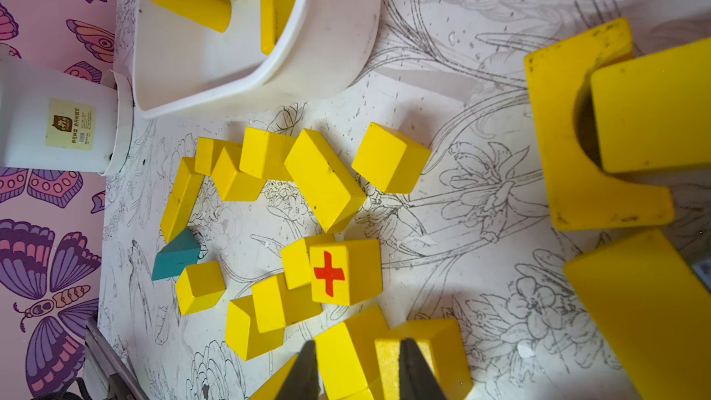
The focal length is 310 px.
is the yellow cube near (329,189) over 2 cm wide
Yes.
How long is the yellow cube near (329,189) please?
Roughly 6.2 cm.
Tell me how far into the scene the yellow cube near (329,189) sits, measured from the camera.
Roughly 18.6 cm.
Not the pixel distance, the real one: how far is the red cross near (333,274) from the yellow cube near (329,189)?
Roughly 4.8 cm.
